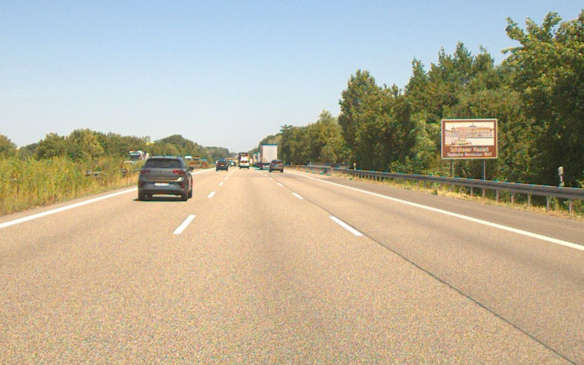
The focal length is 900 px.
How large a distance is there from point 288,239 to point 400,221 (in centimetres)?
596

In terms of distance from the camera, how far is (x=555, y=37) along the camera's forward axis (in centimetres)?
4127

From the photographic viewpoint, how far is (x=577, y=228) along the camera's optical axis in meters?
21.2

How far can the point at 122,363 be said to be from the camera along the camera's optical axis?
6.67 meters

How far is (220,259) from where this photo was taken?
1358 cm

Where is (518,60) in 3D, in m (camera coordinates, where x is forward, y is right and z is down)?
(40.77, 10.22, -5.25)

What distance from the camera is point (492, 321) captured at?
8713 mm

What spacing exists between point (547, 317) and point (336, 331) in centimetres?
229

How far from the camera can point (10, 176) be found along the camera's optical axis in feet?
90.1

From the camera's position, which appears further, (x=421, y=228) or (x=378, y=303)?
(x=421, y=228)

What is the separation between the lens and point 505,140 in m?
51.9

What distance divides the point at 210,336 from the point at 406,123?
67.7 m

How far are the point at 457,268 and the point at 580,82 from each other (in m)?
23.2

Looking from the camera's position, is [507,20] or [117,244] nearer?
[117,244]

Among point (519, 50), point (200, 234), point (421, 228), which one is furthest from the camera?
point (519, 50)

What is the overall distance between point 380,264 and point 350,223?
27.1ft

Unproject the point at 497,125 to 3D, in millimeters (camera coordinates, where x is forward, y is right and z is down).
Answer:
(52183, 11841, -3159)

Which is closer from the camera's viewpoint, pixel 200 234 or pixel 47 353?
pixel 47 353

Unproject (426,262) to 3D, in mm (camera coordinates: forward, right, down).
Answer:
(13527, 2006, 1130)

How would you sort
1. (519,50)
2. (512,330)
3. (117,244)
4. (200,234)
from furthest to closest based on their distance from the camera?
(519,50), (200,234), (117,244), (512,330)

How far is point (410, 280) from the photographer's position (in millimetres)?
11584

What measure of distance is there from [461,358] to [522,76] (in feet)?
122

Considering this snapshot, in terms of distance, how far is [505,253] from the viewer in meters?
15.0
